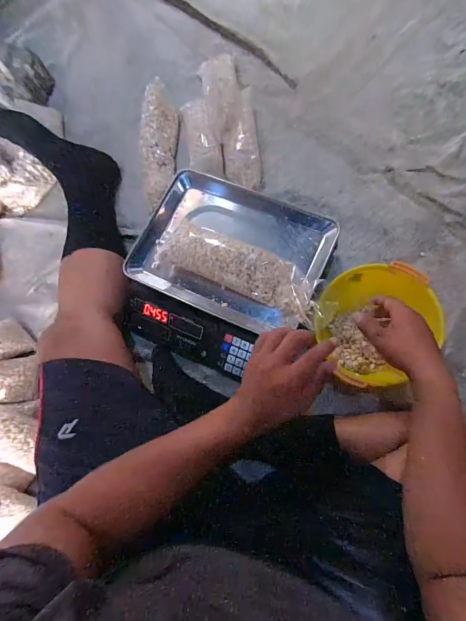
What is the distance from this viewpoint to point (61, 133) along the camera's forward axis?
2.835 ft

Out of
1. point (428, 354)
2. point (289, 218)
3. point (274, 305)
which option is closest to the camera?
point (428, 354)

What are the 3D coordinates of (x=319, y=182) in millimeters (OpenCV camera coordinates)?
(205, -285, 710)

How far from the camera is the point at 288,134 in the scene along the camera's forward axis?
30.09 inches

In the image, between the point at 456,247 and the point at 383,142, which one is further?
the point at 383,142

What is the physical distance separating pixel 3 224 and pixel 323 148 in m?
0.76

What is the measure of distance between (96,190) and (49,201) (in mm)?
166

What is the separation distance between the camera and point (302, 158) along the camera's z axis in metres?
0.74

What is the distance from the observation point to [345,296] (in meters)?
0.59

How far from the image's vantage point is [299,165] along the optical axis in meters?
0.73

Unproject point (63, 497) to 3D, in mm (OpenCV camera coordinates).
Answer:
(-172, 196, 321)

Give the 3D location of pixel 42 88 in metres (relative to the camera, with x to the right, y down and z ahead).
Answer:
(-0.467, -0.552, 0.914)

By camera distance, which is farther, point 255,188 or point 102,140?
point 102,140

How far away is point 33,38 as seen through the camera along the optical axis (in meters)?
0.97

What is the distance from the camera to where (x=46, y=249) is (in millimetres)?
778

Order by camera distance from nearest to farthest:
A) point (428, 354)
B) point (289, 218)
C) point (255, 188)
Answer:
point (428, 354) < point (289, 218) < point (255, 188)

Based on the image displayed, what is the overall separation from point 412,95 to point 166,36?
0.67 metres

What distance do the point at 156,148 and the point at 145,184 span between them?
3.32 inches

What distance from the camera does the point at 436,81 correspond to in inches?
30.50

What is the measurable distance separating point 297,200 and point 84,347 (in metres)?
0.52

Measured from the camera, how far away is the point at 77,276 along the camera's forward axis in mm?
602

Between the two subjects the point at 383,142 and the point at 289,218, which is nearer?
the point at 289,218

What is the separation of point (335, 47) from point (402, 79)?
179 millimetres
